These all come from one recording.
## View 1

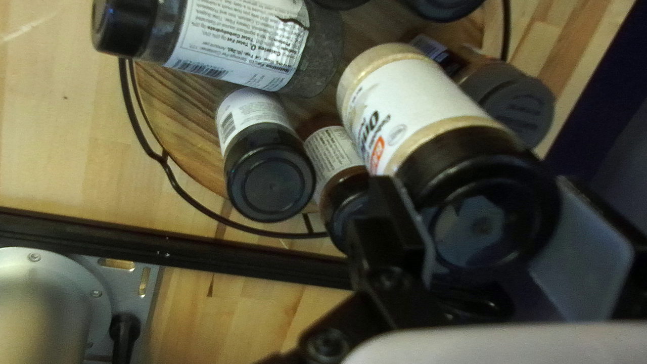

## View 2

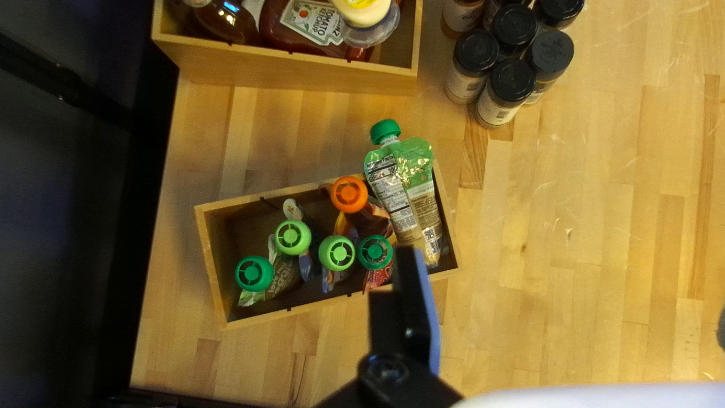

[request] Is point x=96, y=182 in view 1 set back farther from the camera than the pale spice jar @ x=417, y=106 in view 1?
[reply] yes
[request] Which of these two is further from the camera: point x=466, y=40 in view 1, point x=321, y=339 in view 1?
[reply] point x=466, y=40 in view 1
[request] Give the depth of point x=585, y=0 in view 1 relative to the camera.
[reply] 40.1 centimetres
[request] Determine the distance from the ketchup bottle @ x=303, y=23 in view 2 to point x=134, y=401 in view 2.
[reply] 45.5 centimetres
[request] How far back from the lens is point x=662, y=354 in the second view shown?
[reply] 61.4 centimetres
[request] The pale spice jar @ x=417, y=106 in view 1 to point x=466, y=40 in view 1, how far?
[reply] 20.1 centimetres
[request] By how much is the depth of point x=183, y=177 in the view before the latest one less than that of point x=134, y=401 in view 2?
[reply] 21.2 centimetres
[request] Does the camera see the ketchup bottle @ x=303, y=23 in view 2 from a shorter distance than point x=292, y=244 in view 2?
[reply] no
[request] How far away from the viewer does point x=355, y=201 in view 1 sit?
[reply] 27.6 centimetres
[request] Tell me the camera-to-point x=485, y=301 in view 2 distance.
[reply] 63.1 centimetres
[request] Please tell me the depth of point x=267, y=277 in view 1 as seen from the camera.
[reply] 43.1 centimetres
